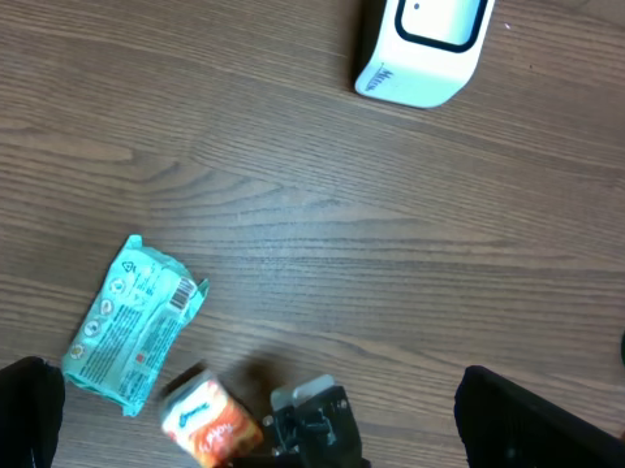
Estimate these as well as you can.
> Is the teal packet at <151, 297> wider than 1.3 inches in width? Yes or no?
Yes.
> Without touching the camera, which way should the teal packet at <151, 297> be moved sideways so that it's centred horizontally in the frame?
Right.
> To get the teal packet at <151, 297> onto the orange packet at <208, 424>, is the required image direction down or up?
Down.
